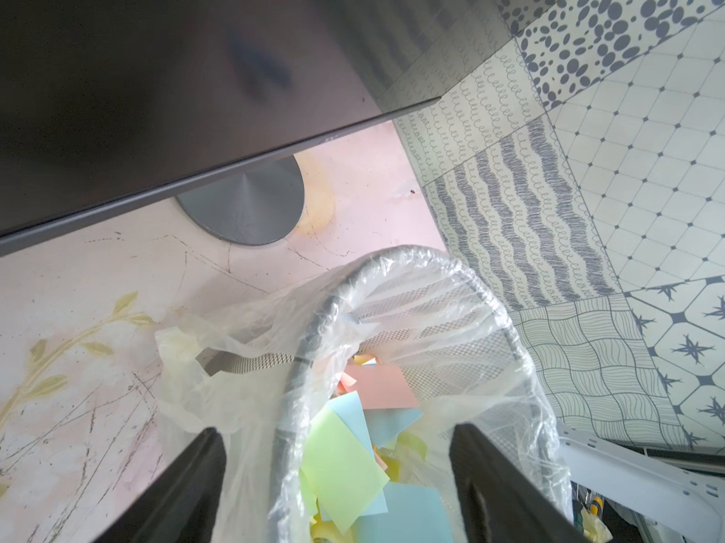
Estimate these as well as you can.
1. If the end effector wanted to touch the sticky note @ (413, 526), how should it shift along each of its own axes? Report lengths in m.
0.055 m right, 0.173 m down, 0.060 m forward
